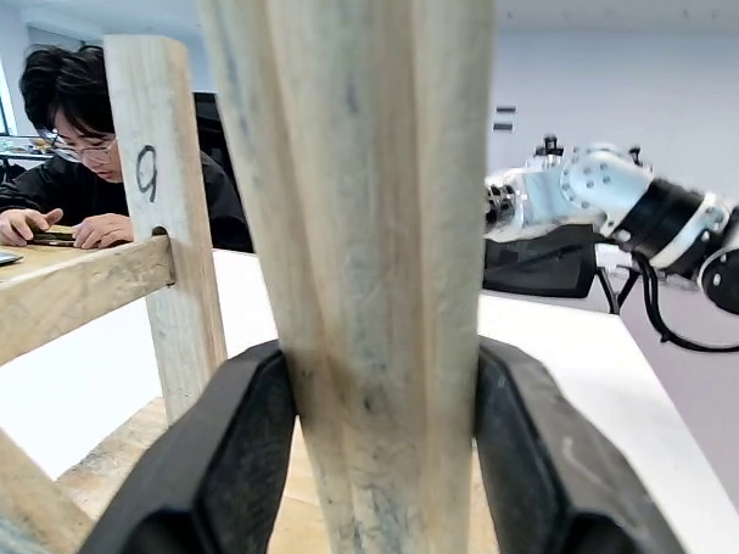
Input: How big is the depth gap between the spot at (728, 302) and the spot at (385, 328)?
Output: about 0.201 m
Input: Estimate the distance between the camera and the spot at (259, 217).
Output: about 0.072 m
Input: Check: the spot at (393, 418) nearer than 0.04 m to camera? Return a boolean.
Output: false
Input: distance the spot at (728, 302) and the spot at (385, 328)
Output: about 0.335 m
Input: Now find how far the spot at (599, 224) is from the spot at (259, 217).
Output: about 0.334 m
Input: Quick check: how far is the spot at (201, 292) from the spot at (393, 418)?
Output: about 0.128 m
